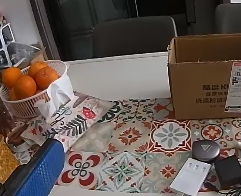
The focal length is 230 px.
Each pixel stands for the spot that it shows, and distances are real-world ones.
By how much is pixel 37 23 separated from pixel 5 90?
1.324 meters

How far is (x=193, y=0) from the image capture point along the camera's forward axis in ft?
5.493

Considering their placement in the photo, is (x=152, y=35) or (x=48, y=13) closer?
(x=152, y=35)

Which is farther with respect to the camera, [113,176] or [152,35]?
[152,35]

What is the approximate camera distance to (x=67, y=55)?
2117 millimetres

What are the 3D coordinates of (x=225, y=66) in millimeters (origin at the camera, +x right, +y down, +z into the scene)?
(207, -60, 416)

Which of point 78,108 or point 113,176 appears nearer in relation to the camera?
point 113,176

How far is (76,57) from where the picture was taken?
2121mm

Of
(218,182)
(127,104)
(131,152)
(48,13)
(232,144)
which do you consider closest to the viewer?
(218,182)

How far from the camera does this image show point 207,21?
5.700 ft

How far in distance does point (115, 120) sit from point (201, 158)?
25.4 centimetres

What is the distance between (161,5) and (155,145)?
325.3 centimetres

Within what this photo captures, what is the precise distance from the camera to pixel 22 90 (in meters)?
0.635

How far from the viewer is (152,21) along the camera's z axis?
88.9 cm

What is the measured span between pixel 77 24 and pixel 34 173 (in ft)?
6.464

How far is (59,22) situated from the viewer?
1916 millimetres

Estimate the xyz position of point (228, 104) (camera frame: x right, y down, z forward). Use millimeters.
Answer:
(237, 17, 465)

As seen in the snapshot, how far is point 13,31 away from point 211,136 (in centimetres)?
203.9

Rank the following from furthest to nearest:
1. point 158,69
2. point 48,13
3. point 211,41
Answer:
point 48,13
point 158,69
point 211,41

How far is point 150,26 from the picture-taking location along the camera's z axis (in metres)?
0.895

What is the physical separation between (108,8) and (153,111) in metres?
1.414

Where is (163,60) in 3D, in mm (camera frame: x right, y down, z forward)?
(151, -132, 800)

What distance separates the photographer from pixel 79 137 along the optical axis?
21.23 inches
